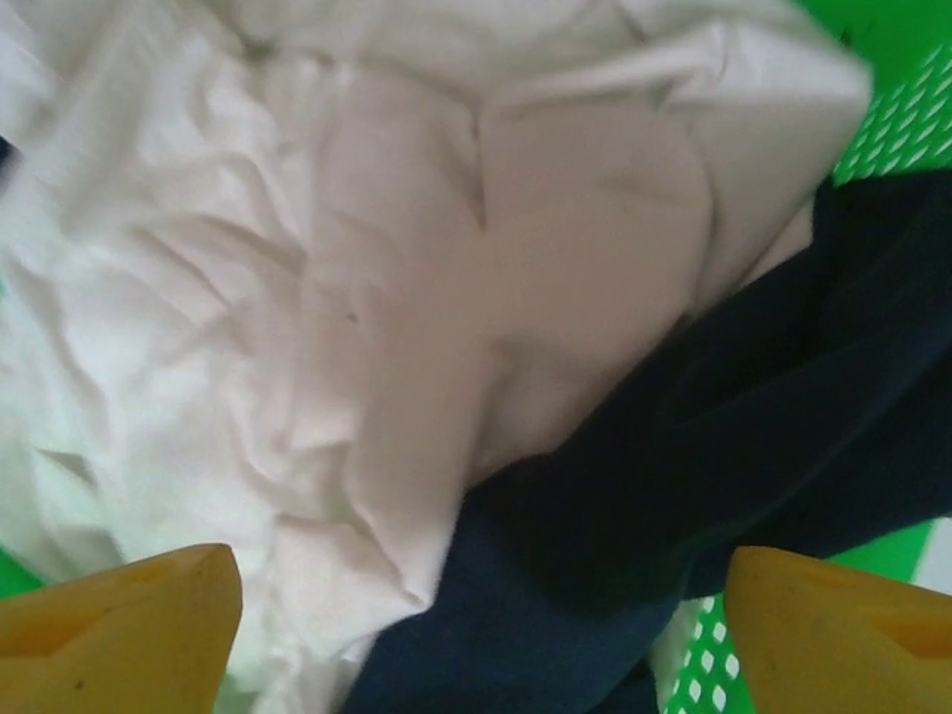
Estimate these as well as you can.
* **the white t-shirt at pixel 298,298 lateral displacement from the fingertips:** Left: 4.8 cm.
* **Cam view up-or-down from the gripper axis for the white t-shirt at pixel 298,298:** Up.
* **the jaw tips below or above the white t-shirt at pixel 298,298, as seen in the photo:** Below.
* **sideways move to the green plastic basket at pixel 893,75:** Right: 12.5 cm.
